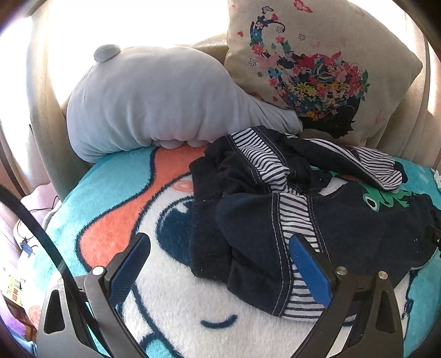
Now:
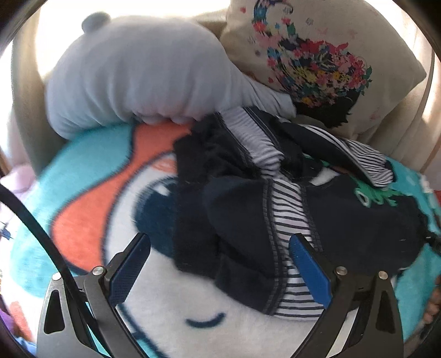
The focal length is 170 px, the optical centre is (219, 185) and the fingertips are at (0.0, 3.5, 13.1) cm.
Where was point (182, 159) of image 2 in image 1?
[198, 179]
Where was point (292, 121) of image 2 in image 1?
[299, 135]
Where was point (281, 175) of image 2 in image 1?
[289, 188]
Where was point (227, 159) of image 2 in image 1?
[239, 177]
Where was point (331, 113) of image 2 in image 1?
[336, 123]
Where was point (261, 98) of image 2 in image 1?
[268, 117]
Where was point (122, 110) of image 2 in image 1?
[141, 137]
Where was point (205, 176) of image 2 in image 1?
[220, 194]
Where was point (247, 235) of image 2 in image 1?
[255, 243]
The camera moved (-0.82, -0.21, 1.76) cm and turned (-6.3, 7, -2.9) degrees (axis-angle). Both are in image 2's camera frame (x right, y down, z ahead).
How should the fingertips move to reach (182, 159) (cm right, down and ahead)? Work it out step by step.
Match in image 1: (198, 179)
Lens distortion: small
Without the rotation = (198, 179) rotated by (6.3, -7, 2.9) degrees = (177, 158)
Parallax in x = 177 - 182 = -5 px, too small to triangulate
Depth ≈ 17.7 cm
Right of the camera = (x - centre x) · depth / focal length = (182 - 219) · 17.7 / 170 = -3.9 cm
Down from the camera = (y - centre y) · depth / focal length = (159 - 185) · 17.7 / 170 = -2.7 cm
From the fingertips = (right, down, depth) - fingertips = (-3.9, -2.7, 17.7) - (0.0, 3.5, 13.1) = (-3.9, -6.2, 4.6) cm
Between the fingers? no
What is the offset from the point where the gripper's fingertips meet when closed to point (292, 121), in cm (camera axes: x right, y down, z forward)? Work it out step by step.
Match in image 1: (299, 135)
Lens distortion: too large to triangulate
Depth ≈ 26.2 cm
Right of the camera ≈ 12.7 cm
Down from the camera ≈ -11.3 cm
From the fingertips = (right, down, depth) - fingertips = (12.7, -11.3, 26.2) - (0.0, 3.5, 13.1) = (12.7, -14.8, 13.1) cm
Between the fingers? no
